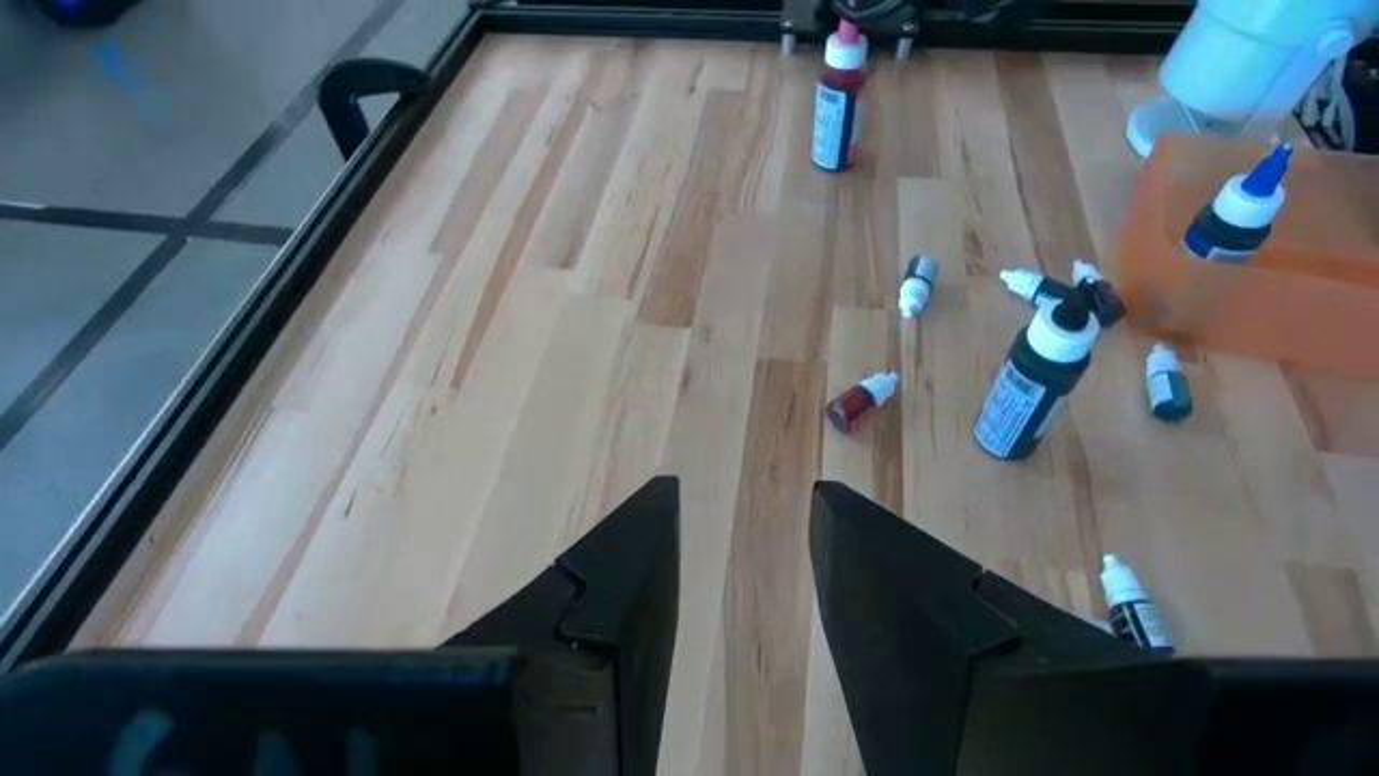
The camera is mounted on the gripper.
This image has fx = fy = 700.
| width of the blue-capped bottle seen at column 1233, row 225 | 3.0 cm |
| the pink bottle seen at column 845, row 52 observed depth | 46.8 cm |
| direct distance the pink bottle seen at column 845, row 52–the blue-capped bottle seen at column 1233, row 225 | 25.3 cm |
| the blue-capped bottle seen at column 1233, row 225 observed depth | 36.2 cm |
